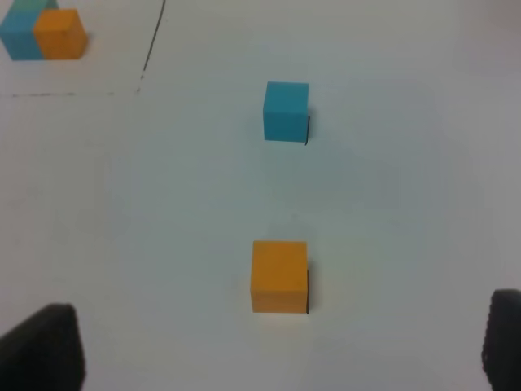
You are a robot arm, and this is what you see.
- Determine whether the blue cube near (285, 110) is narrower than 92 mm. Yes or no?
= yes
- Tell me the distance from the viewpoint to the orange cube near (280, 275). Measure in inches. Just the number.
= 14.1
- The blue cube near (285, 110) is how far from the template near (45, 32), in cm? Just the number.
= 29.1
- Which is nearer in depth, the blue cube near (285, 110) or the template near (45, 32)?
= blue cube
